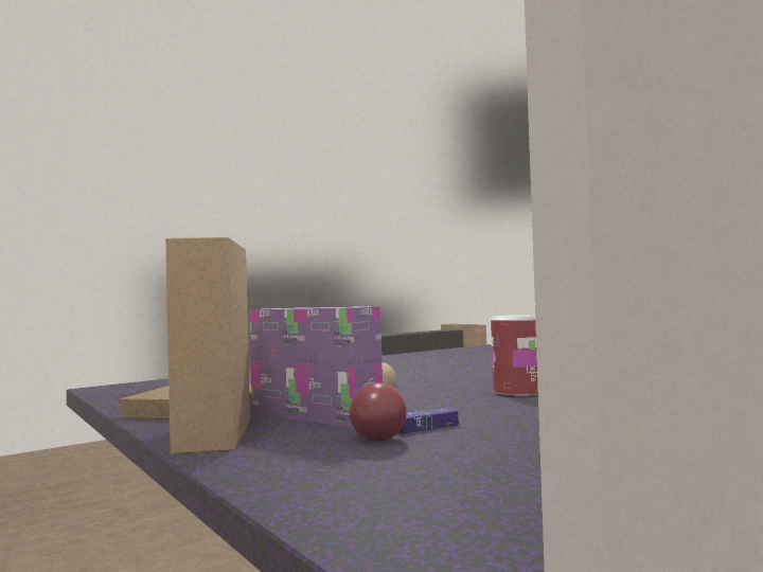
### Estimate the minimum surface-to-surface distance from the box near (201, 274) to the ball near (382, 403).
~11.2 cm

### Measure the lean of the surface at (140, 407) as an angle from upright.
~0°

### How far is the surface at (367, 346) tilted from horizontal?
~90°

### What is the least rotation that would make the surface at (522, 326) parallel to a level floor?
~90°

